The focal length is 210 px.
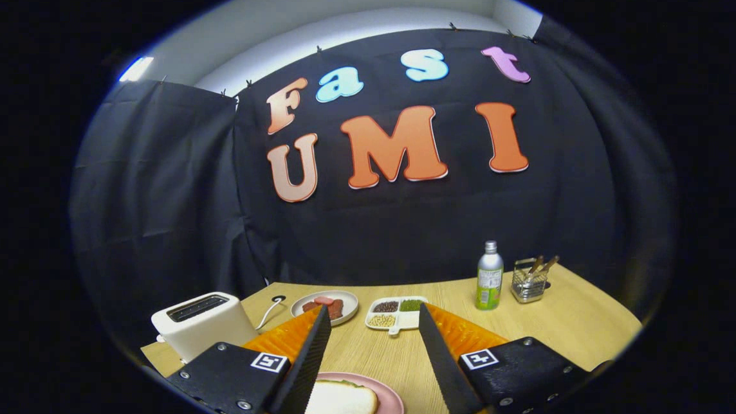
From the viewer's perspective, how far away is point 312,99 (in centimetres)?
90.3

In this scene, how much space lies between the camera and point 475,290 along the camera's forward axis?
19.67 inches

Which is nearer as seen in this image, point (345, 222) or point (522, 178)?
point (522, 178)

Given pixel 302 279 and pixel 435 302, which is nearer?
pixel 435 302

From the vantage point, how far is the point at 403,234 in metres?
0.766

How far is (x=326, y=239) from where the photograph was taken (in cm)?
90.1

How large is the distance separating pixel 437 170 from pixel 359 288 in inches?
21.53

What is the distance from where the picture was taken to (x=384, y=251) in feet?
2.611

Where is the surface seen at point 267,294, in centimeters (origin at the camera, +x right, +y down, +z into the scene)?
(-38.9, 37.5, 67.4)

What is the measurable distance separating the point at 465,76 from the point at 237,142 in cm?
133.8

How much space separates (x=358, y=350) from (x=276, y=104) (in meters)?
1.311

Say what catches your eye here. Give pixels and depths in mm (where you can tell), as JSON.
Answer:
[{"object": "toaster", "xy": [201, 324]}, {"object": "bottle", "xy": [489, 276], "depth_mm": 389}, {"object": "wire basket", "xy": [529, 282]}, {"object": "worktop", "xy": [574, 322]}, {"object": "pink plate", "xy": [389, 411]}]

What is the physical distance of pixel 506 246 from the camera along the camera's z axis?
0.631m

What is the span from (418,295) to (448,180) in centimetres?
45.2

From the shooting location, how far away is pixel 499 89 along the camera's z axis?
60.6 centimetres

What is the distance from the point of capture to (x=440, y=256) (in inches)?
28.24

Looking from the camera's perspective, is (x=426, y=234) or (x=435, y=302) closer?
(x=435, y=302)

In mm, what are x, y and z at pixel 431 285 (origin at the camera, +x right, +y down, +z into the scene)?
(199, 281, 599)
